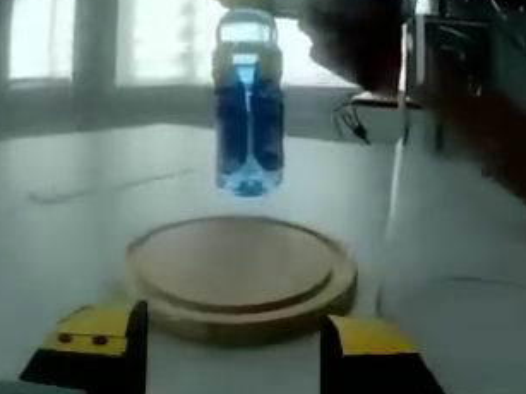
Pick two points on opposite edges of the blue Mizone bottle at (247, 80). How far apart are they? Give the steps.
Physical size: about 18.5 cm
Endpoints: (246, 9), (250, 195)
Size in the image = sqrt((250 - 246)^2 + (195 - 9)^2) = 186 px
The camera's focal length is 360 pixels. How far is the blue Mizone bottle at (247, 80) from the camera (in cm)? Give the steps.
Depth = focal length * physical size / size in the image = 360 * 18.5 / 186 = 35.8 cm
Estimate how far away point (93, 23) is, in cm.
250.0
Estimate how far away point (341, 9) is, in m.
0.315
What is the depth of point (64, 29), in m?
2.810
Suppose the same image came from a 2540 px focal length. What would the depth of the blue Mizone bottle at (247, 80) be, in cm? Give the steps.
Depth = focal length * physical size / size in the image = 2540 * 18.5 / 186 = 252.6 cm
